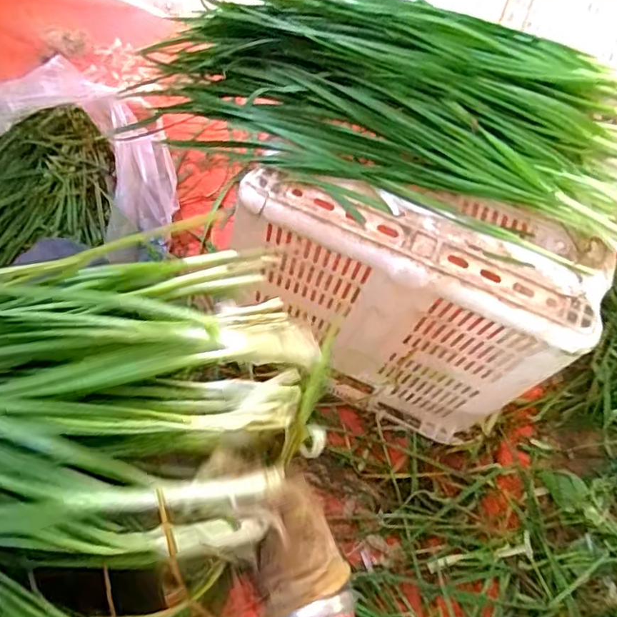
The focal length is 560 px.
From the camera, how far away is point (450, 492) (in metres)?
0.78

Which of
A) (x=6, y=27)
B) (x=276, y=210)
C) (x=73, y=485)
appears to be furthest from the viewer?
(x=6, y=27)

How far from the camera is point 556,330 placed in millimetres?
534

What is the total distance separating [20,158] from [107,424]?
0.60 meters

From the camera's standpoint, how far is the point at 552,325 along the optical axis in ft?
1.75

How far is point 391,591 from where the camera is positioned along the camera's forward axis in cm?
73.8

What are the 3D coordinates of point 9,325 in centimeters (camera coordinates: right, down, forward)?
(-17.4, 1.0, 31.9)

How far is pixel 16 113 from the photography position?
700mm

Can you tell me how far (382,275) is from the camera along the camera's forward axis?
0.56 m

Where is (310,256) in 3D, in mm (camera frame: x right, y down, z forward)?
(2, -55, 585)

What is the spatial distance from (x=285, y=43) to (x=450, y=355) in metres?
0.39

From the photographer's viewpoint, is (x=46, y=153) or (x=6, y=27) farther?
(x=6, y=27)

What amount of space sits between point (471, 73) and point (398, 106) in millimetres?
78

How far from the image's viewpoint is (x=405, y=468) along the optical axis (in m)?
0.79

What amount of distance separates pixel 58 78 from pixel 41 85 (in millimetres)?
25

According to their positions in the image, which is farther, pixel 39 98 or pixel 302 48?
pixel 39 98

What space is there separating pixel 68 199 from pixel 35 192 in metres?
0.04

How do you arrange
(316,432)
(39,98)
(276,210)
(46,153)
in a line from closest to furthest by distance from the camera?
(316,432) → (276,210) → (39,98) → (46,153)

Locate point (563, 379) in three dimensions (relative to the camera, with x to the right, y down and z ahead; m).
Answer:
(0.391, 0.108, 0.866)

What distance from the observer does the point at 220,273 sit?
1.250ft

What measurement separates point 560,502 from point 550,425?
0.350ft

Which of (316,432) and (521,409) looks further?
(521,409)

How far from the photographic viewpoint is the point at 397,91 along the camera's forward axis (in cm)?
56.3
